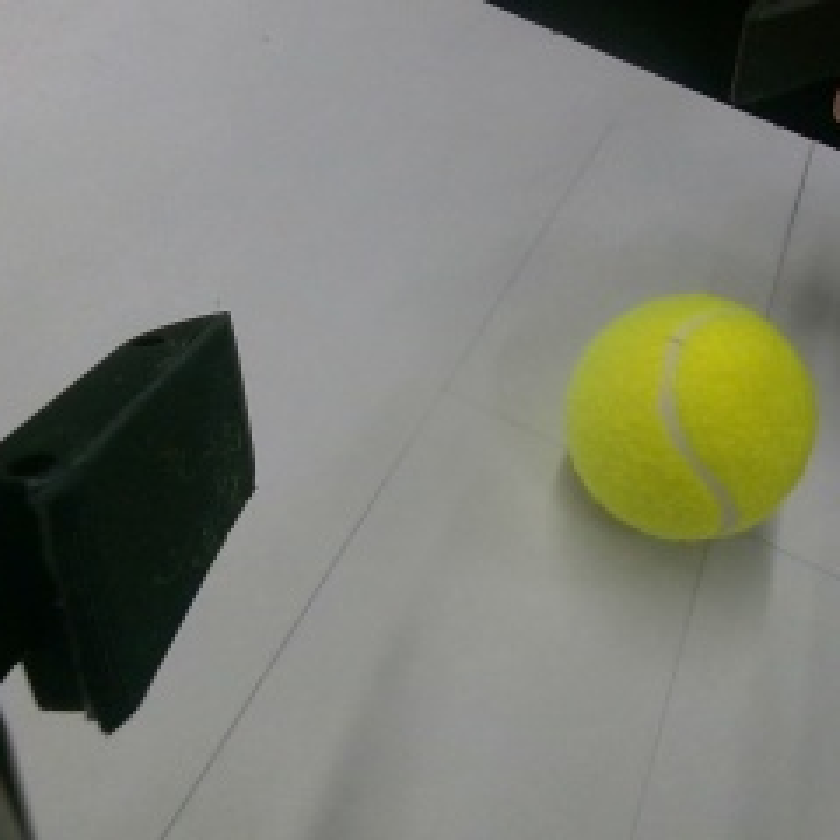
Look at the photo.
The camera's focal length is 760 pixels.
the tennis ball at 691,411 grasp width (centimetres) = 6
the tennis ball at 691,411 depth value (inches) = 7
